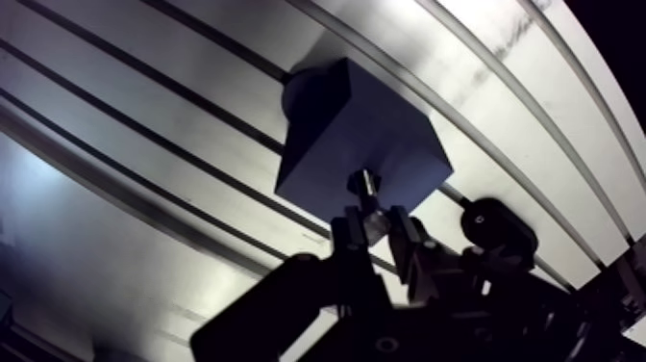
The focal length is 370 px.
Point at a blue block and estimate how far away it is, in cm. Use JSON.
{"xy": [360, 130], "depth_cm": 18.8}
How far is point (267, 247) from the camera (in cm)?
35.2
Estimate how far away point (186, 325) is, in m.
0.421
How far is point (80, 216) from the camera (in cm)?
32.0
